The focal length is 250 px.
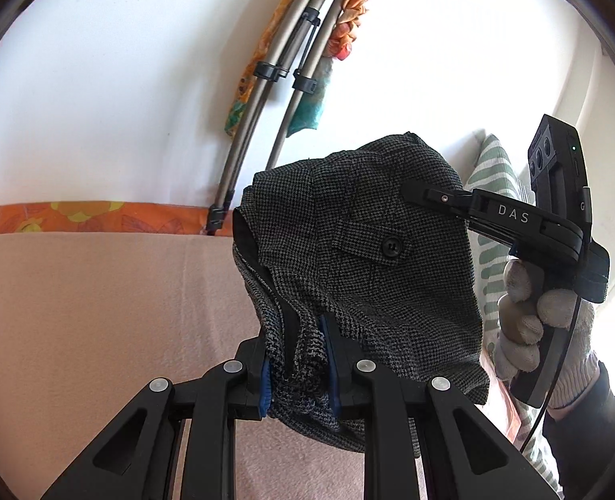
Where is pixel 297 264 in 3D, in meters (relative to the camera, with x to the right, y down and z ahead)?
(-0.006, 0.008, 0.139)

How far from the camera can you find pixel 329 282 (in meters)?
0.144

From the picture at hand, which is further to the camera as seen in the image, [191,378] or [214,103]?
[214,103]

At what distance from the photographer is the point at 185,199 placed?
0.380 metres

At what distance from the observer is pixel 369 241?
0.157m

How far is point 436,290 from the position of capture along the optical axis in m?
0.158

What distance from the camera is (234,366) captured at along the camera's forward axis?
2.96 inches

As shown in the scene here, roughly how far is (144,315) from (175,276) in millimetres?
69

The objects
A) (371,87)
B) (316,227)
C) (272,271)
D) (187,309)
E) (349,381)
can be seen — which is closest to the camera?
(349,381)

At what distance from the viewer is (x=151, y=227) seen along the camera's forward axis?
1.038 feet

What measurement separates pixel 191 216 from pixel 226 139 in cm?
13.8

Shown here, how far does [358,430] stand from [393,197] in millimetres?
151

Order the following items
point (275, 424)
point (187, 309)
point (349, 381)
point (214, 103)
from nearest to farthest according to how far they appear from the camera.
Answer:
point (349, 381), point (275, 424), point (187, 309), point (214, 103)

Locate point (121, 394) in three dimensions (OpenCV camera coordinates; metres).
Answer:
(-0.172, 0.133, 0.148)

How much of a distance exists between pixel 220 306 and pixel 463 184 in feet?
2.409

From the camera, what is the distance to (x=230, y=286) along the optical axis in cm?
30.4

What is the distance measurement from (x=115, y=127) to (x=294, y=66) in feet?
0.871

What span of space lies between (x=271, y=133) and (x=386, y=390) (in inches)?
14.85

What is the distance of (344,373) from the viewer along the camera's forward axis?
7.4 cm

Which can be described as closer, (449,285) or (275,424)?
(449,285)

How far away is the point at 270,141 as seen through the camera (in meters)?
0.364

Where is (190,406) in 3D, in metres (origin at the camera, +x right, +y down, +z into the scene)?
(-0.037, 0.049, 0.060)

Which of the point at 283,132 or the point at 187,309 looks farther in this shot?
the point at 283,132
